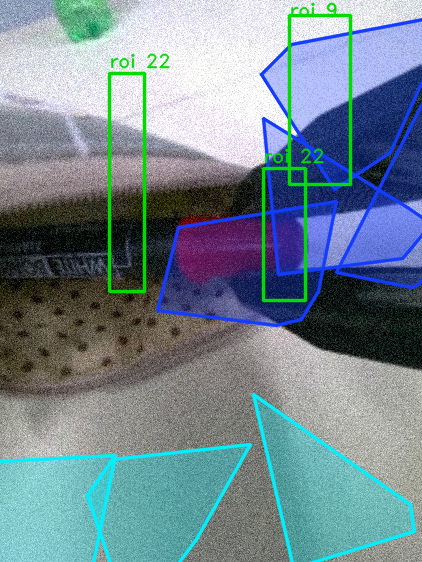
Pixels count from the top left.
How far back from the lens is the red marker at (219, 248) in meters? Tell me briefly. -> Close to 0.090 m.
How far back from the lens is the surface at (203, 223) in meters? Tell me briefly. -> Roughly 0.093 m.
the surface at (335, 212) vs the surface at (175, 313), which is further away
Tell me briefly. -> The surface at (175, 313), by depth.
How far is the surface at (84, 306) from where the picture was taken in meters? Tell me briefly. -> Estimated at 0.124 m.
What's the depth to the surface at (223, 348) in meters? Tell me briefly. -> The surface at (223, 348) sits about 0.140 m away.
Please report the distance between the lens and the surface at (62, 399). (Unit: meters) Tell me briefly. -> Estimated at 0.141 m.
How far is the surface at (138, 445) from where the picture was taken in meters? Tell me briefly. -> 0.126 m.
